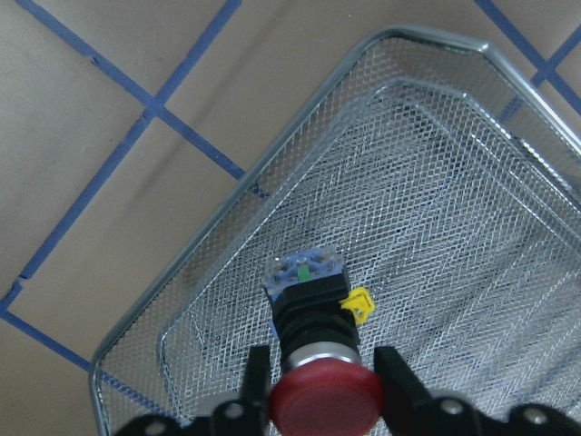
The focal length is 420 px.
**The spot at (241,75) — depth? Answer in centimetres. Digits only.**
35

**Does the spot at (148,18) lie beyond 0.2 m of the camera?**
yes

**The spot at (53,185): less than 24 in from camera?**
yes

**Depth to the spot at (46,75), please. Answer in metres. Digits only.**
0.34

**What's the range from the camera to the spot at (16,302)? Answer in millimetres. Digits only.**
384

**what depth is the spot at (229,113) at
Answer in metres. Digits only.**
0.35

